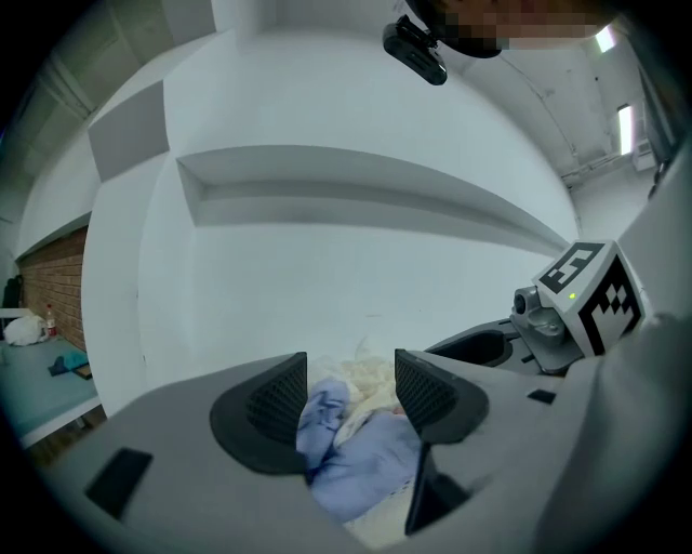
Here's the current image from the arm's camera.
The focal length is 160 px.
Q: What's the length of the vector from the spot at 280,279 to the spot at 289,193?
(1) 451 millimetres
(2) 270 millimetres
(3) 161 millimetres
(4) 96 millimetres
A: (2) 270 millimetres
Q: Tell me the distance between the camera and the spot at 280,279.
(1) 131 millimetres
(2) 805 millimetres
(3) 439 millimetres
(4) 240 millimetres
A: (3) 439 millimetres
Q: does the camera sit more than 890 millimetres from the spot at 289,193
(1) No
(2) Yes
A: (1) No
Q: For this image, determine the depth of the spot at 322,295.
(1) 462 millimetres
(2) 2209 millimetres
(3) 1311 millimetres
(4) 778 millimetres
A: (1) 462 millimetres
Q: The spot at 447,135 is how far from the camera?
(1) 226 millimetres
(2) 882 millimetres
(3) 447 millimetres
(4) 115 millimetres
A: (3) 447 millimetres
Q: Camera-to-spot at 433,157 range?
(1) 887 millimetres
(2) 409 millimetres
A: (2) 409 millimetres
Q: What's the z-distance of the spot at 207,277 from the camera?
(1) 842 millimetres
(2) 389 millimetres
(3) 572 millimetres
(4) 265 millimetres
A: (2) 389 millimetres
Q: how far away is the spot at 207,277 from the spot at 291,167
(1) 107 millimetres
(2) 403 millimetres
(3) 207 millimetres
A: (2) 403 millimetres
